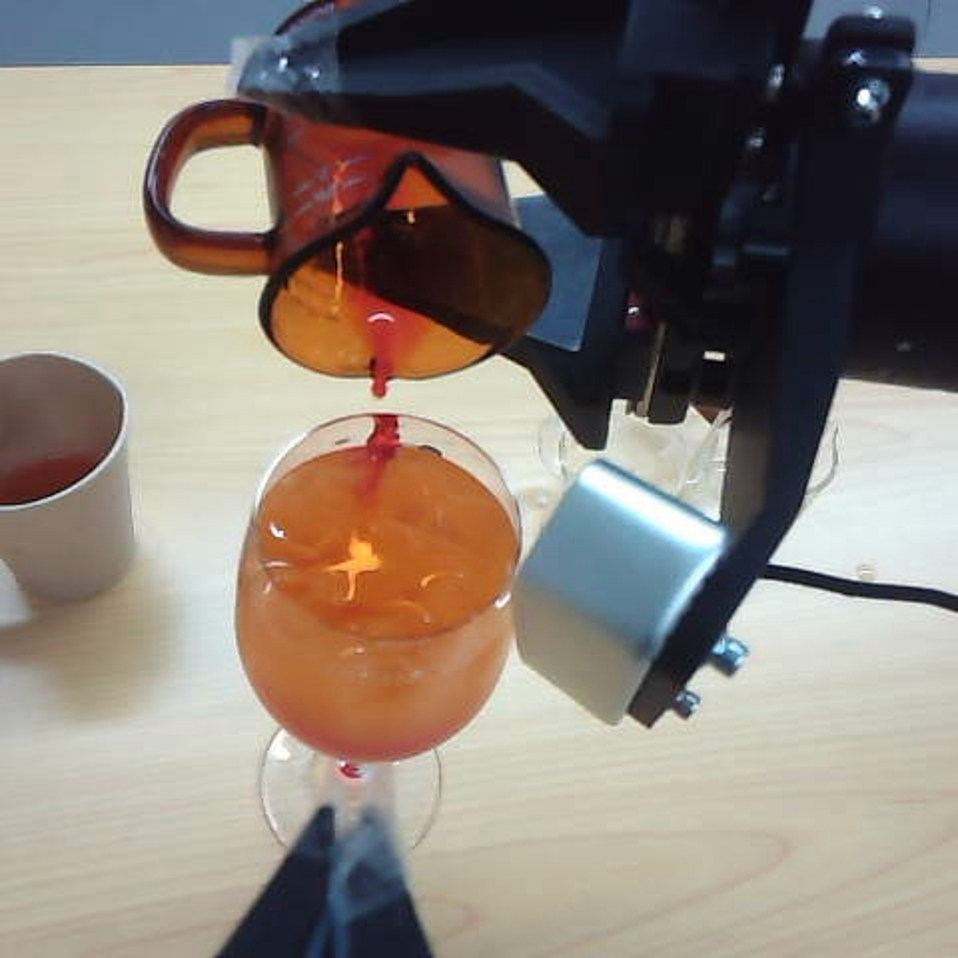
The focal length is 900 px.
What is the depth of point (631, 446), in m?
0.495
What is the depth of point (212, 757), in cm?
37.6
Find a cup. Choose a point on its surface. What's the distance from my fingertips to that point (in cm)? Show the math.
Where the fingertips would meet: at (343, 844), depth ≈ 9.5 cm
Cup: at (36, 478), depth ≈ 40.3 cm
Forward = object depth - fingertip depth = 40.3 - 9.5 = 30.8 cm
Right of the fingertips ≈ -16.6 cm
Down from the fingertips ≈ -3.9 cm
Total distance = sqrt(forward^2 + right^2 + down^2) = sqrt(30.8^2 + (-16.6)^2 + (-3.9)^2) = 35.2 cm
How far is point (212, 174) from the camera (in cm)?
58.6
